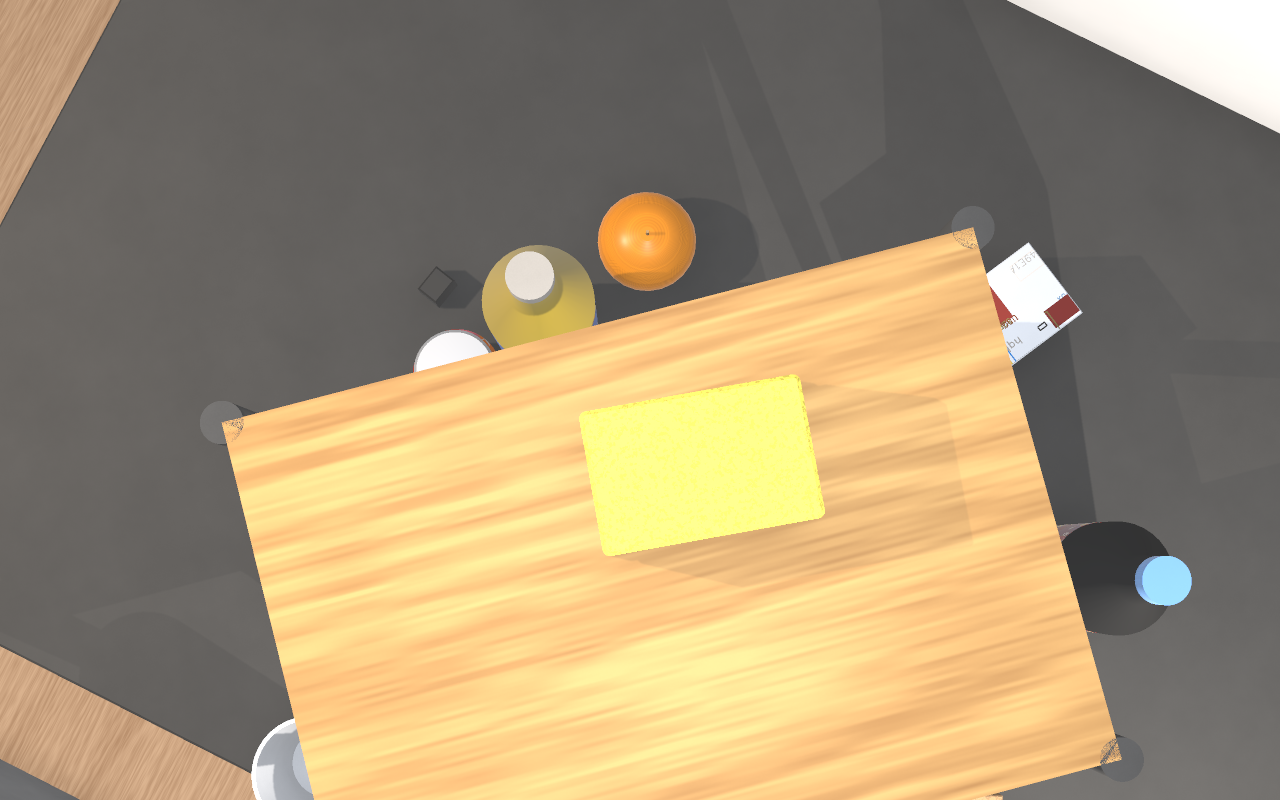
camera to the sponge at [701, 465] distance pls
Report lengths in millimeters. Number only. 898
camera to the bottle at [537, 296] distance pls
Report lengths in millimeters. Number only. 1157
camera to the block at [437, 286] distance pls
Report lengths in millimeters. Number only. 1434
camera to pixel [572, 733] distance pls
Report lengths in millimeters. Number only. 918
